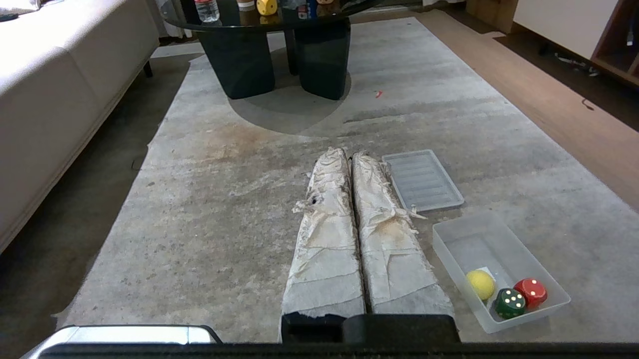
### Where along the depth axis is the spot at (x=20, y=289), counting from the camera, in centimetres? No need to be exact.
roughly 87 cm

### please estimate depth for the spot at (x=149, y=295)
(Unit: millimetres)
roughly 824 mm

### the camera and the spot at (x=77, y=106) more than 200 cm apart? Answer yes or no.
no

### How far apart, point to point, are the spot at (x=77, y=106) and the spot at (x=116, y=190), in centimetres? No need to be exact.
roughly 31 cm

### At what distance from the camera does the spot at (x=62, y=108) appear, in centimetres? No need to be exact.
roughly 102 cm

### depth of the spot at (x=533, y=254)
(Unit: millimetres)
roughly 819 mm

